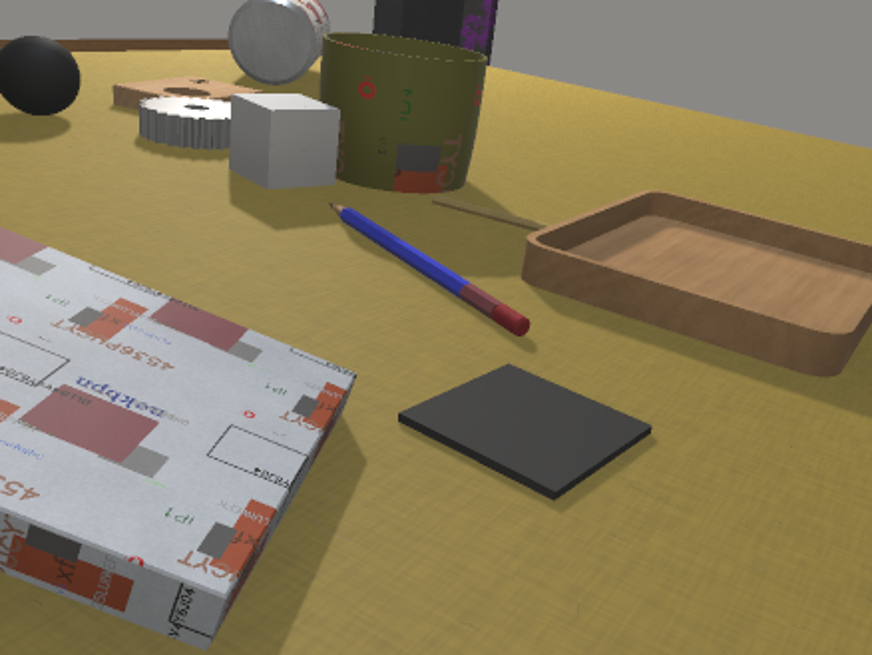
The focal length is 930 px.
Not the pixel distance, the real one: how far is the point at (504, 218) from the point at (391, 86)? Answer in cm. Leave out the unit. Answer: 8.5
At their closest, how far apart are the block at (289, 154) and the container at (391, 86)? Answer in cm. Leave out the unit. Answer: 0.4
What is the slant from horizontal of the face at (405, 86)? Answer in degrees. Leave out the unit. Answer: 89
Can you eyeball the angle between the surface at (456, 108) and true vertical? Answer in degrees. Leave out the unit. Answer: 1
